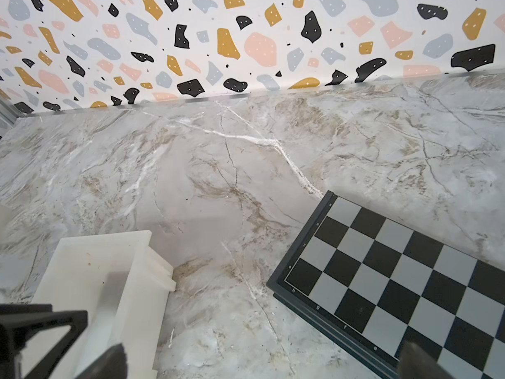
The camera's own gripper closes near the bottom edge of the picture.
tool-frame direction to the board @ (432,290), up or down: down
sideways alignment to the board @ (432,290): right 145 millimeters
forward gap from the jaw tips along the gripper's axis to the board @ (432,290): 123 millimeters
